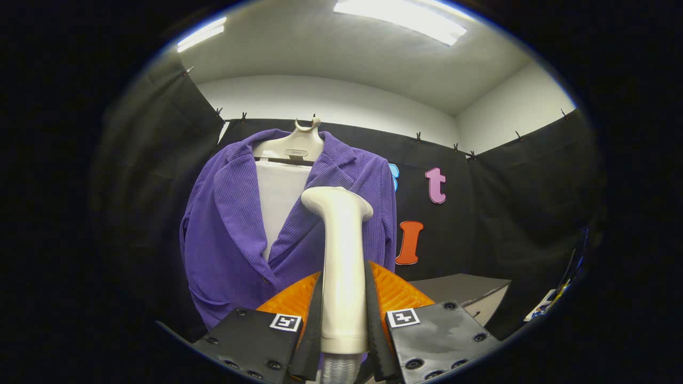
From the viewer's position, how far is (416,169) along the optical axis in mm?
1126

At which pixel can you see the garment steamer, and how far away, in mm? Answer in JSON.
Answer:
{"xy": [341, 250], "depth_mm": 125}

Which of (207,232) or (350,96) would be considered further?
(350,96)

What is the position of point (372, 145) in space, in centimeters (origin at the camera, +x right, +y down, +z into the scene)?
(18.1, -42.0, 114.8)

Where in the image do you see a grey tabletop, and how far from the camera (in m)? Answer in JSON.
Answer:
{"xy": [459, 288], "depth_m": 0.484}

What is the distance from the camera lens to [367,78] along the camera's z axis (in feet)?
6.34

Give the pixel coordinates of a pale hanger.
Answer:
(295,145)

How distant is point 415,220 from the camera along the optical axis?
103.4 cm

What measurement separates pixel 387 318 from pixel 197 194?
0.39 metres

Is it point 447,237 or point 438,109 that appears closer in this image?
point 447,237

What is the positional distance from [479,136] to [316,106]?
7.232 feet

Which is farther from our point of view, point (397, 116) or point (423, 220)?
point (397, 116)

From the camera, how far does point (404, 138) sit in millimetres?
1228

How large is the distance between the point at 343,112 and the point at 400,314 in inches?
88.41

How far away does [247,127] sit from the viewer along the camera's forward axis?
3.530 feet

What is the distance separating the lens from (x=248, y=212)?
264 mm

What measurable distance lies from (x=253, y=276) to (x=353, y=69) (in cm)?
270.2

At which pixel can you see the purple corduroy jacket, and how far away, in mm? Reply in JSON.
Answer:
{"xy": [224, 234], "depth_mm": 246}

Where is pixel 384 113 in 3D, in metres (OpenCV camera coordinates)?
(0.509, -1.296, 2.013)

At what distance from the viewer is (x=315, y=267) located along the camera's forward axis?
0.862 feet

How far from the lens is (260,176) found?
1.006 ft
